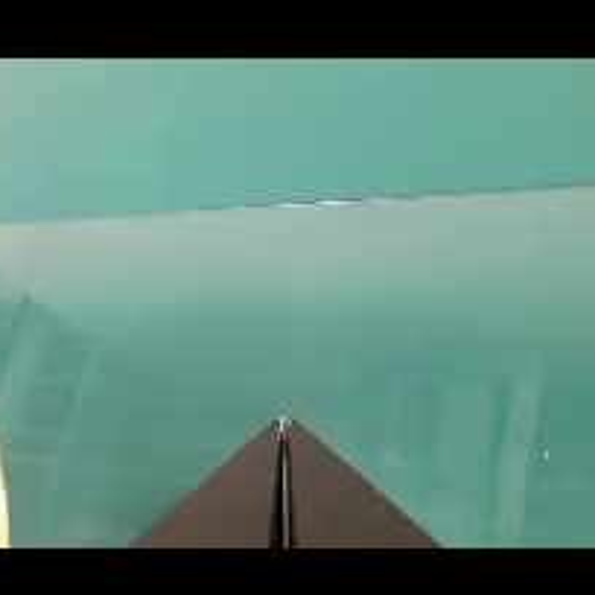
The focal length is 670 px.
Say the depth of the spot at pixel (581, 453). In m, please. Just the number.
0.544
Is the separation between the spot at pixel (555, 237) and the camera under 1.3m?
yes
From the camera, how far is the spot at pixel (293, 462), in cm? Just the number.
13.8
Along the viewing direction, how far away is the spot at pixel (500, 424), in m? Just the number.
0.572
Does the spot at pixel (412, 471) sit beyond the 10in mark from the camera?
yes
